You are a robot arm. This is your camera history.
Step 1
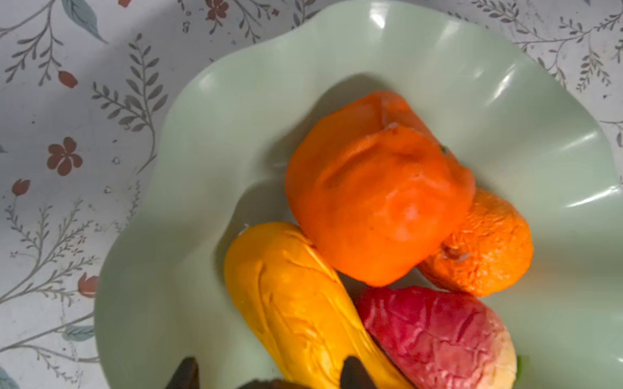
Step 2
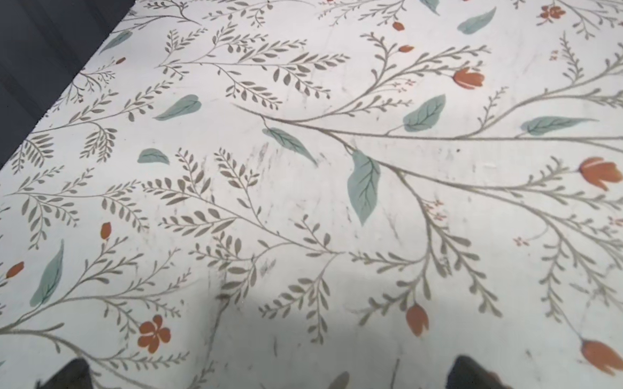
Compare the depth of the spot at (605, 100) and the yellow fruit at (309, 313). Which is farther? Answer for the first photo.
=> spot at (605, 100)
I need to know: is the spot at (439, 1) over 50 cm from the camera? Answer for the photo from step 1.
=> no
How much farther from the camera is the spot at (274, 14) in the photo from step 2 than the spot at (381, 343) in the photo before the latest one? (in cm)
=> 9.6
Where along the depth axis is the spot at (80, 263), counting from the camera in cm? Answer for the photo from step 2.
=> 17.2
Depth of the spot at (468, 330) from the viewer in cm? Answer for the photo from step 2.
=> 14.2
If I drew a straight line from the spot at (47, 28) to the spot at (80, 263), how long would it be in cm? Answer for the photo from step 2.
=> 23.8
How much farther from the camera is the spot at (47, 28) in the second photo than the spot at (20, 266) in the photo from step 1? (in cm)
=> 13.1
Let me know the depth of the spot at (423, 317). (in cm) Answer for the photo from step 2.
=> 14.6
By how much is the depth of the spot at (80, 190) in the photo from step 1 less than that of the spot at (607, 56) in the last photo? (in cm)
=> 4.1
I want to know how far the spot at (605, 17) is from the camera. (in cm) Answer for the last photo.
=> 22.3
